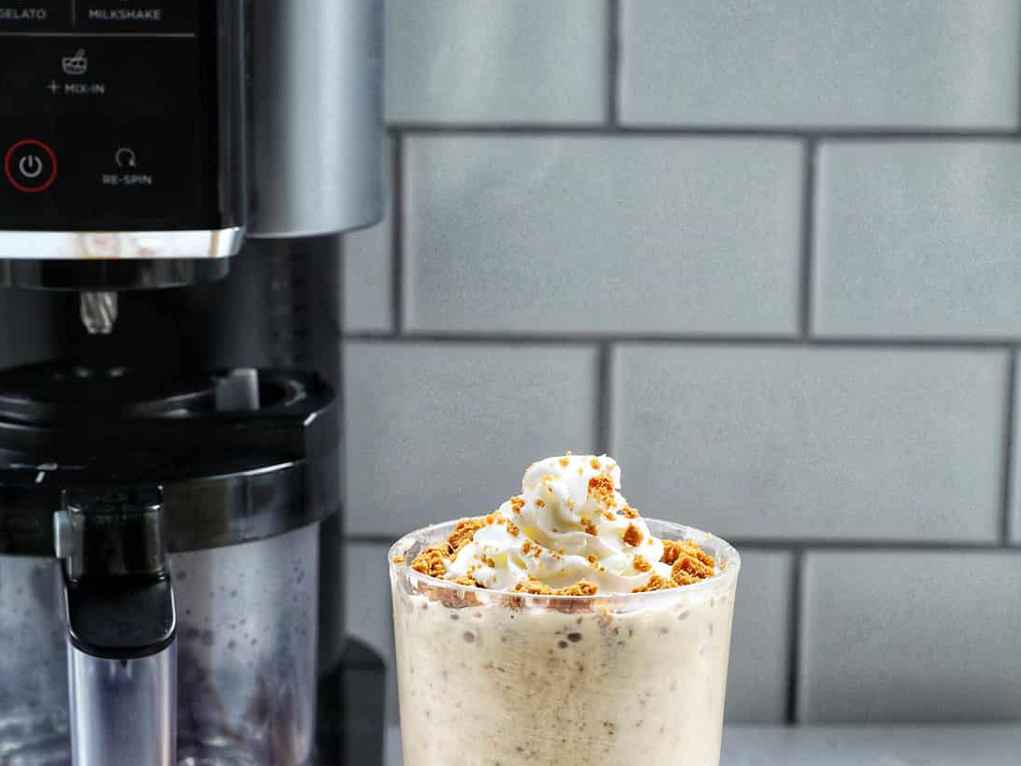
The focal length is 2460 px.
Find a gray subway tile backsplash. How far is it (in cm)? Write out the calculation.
Location: (601, 236)
Opposite edges: (406, 233), (798, 236)
Span in the image = sqrt((798 - 406)^2 + (236 - 233)^2) = 392 px
Actual span ≈ 15.0 cm
Depth = focal length * actual span / span in the image = 2460 * 15.0 / 392 = 94.1 cm
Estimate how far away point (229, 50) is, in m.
0.761
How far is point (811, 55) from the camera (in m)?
0.926
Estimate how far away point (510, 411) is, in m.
0.960
